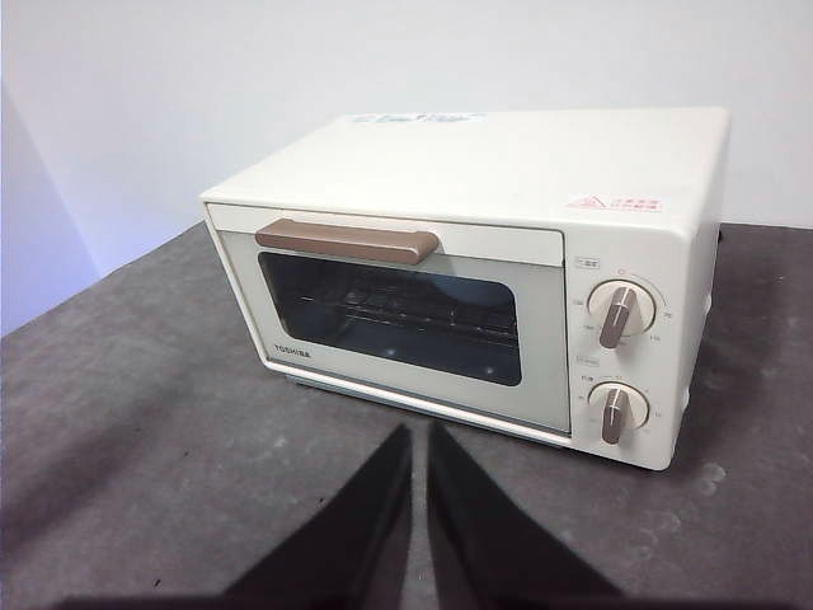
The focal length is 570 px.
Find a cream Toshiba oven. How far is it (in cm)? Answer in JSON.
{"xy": [501, 272], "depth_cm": 35.3}
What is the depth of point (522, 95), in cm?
71.4
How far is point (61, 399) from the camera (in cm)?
59.9
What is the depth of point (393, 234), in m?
0.37
